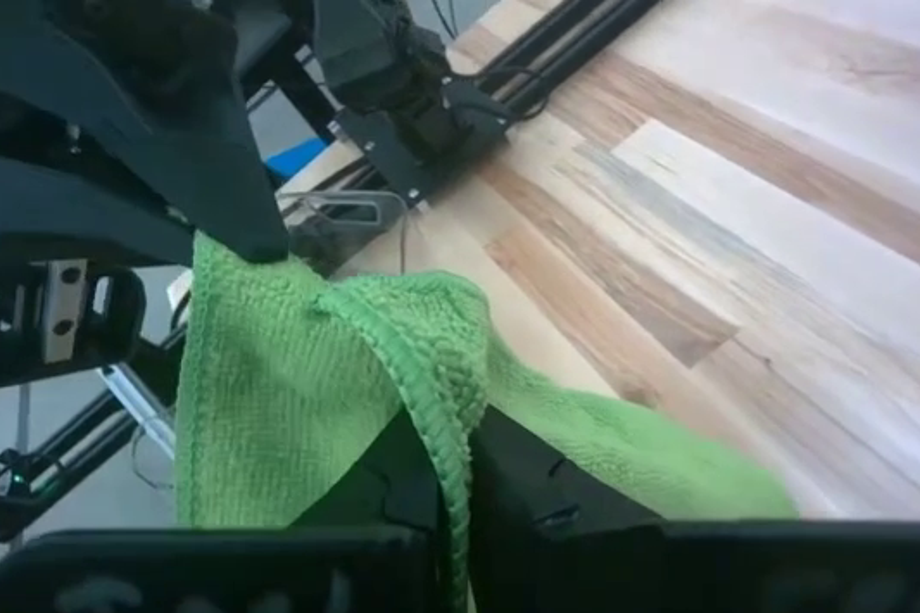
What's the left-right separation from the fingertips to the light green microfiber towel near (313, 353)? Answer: Left: 0.025 meters.
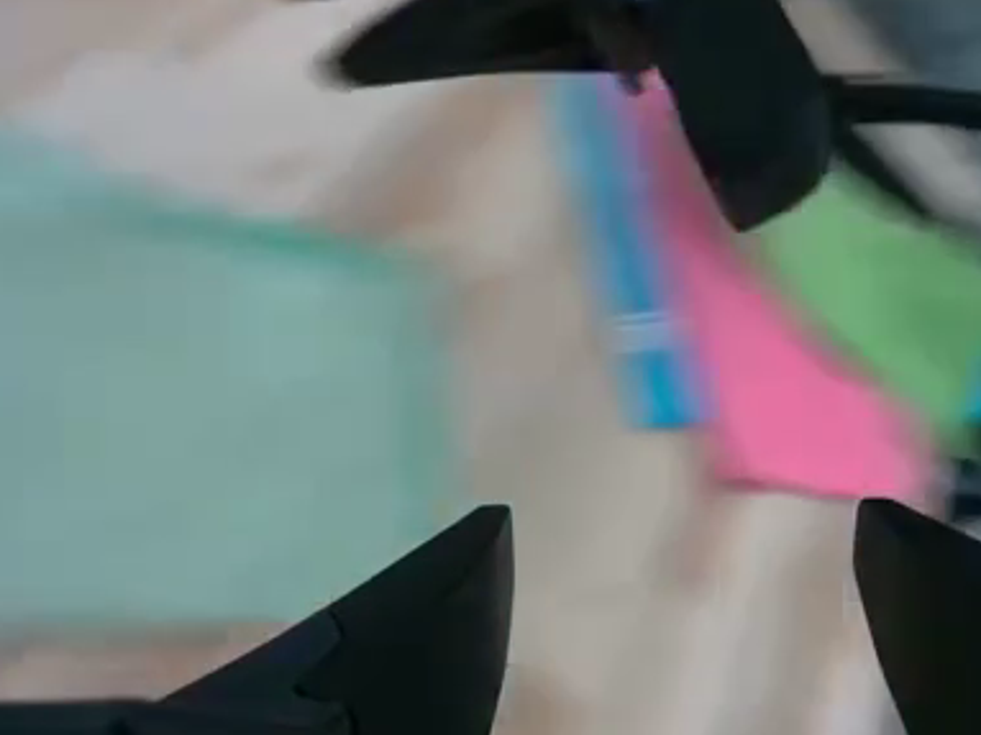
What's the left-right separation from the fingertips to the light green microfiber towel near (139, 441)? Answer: Left: 0.171 meters.
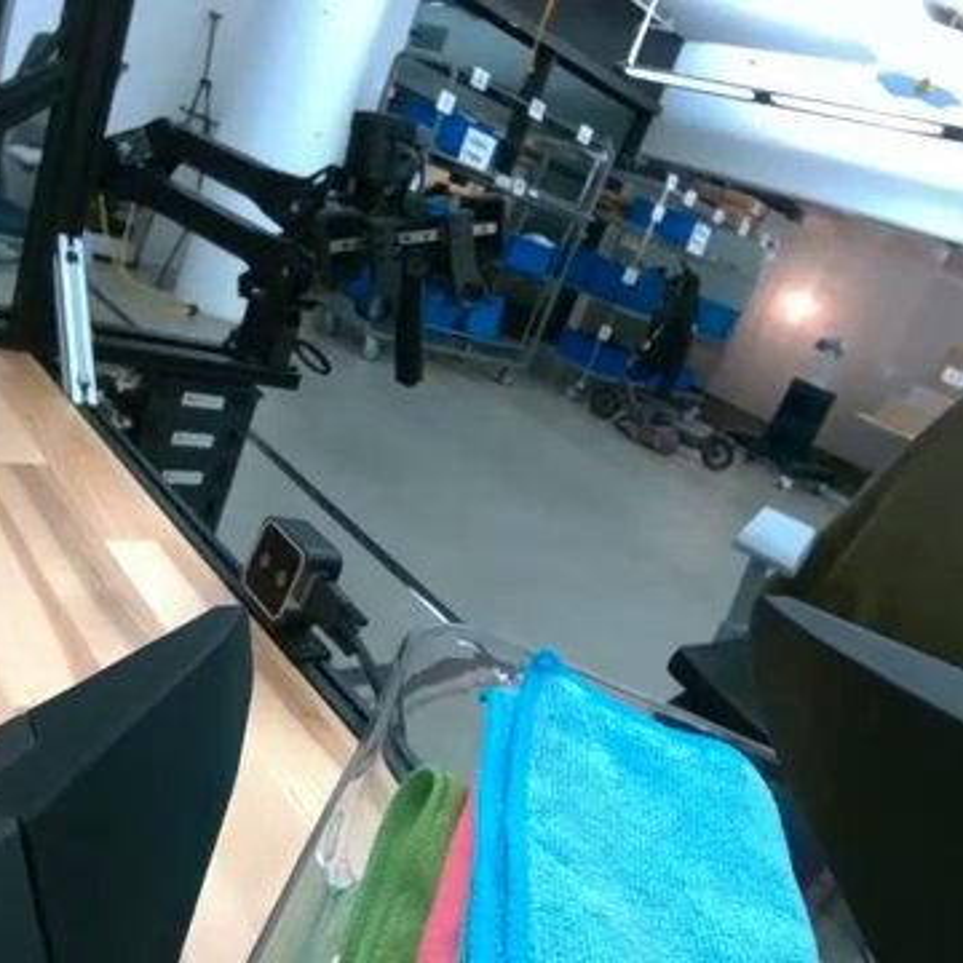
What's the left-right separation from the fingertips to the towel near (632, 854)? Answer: Right: 0.048 meters.
